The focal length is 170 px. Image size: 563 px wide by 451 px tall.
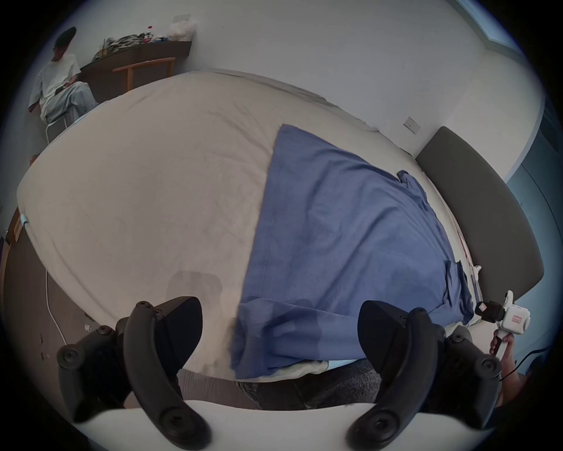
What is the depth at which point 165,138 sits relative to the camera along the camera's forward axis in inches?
9.16

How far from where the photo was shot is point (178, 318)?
66 millimetres

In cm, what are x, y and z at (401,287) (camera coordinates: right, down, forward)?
(19.7, 10.2, 21.7)

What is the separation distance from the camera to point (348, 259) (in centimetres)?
21.2

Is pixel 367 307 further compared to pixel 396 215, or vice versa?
pixel 396 215

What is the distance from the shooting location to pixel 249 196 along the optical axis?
8.68 inches

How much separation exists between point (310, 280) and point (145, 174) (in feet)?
0.87

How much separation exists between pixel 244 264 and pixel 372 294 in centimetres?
17.3

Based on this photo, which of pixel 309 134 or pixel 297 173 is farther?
pixel 309 134

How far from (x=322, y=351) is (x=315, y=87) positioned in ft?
4.83

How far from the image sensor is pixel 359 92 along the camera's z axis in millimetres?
935

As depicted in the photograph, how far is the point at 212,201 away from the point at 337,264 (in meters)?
0.18

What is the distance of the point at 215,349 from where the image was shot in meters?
0.12

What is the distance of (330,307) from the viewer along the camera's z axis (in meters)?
0.17

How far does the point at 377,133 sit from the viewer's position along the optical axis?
1.01 metres

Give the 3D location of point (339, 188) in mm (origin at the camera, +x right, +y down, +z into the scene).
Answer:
(113, -73, 306)

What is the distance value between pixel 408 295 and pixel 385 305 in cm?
22.2

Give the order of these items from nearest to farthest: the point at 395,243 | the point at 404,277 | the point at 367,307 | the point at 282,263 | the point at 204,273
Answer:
the point at 367,307
the point at 204,273
the point at 282,263
the point at 404,277
the point at 395,243

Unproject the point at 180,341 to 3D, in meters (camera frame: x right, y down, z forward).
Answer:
(-0.051, 0.059, 0.061)

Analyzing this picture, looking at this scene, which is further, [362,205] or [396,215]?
[396,215]

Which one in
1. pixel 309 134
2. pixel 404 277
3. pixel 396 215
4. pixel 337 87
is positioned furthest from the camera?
pixel 337 87

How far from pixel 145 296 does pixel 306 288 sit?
0.551 ft

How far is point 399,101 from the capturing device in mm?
889
